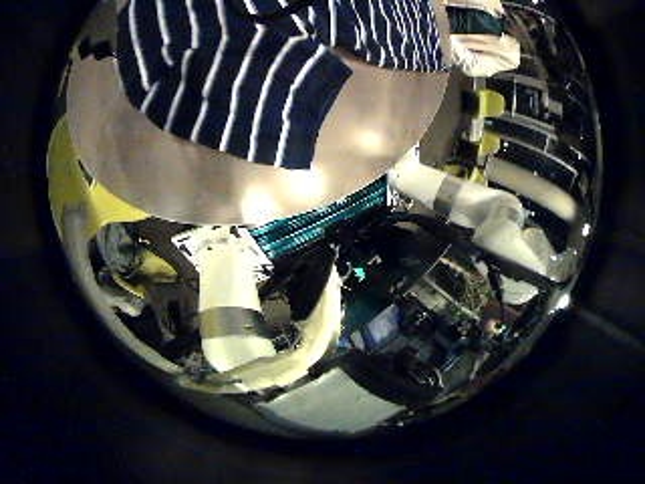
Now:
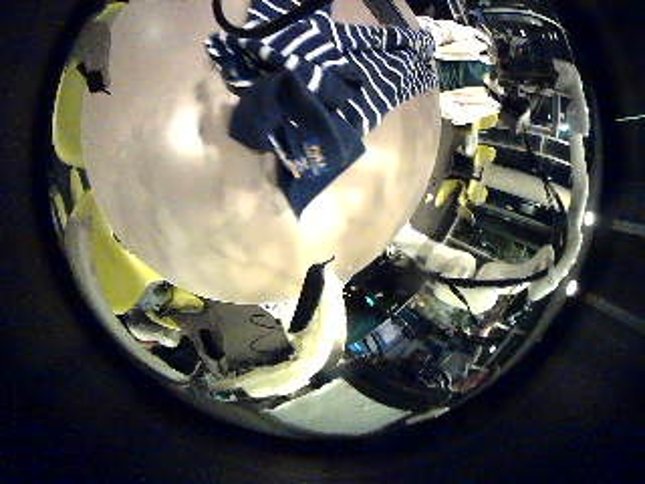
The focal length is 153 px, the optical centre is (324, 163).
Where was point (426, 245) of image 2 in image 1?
[447, 182]
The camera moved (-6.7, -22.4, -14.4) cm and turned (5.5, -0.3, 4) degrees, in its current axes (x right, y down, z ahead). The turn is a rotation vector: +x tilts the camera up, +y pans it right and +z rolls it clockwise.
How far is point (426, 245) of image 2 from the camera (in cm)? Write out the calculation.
Match in image 1: (447, 182)
Lens distortion: too large to triangulate
Depth by eye ≈ 40.7 cm
